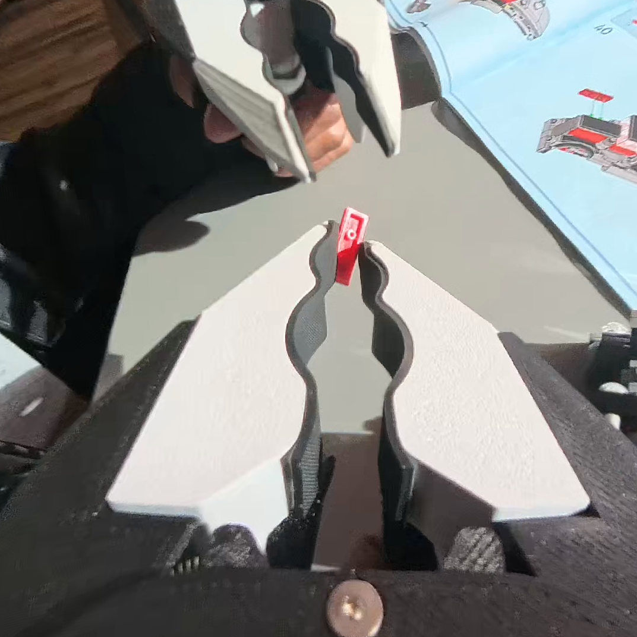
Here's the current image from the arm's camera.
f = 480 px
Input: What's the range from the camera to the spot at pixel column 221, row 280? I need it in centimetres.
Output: 27.5 cm or so.
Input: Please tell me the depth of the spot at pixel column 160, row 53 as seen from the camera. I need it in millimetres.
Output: Roughly 291 mm from the viewpoint.
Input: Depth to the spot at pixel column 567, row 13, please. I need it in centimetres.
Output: 24.9 cm, roughly.
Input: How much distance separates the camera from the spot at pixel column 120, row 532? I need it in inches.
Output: That's 2.6 in.
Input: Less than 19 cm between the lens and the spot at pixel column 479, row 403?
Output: yes
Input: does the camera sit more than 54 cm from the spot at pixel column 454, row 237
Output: no
